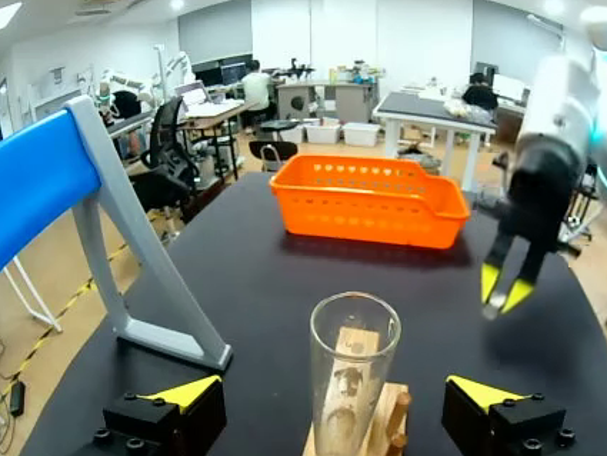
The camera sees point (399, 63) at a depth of 168.0 inches.
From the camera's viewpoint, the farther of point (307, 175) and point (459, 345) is point (307, 175).
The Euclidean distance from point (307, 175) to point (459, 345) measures 15.4 inches.
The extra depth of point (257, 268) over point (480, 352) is 5.9 inches.
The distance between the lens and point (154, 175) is 54.2 inches.
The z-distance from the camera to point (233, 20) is 184.7 inches.
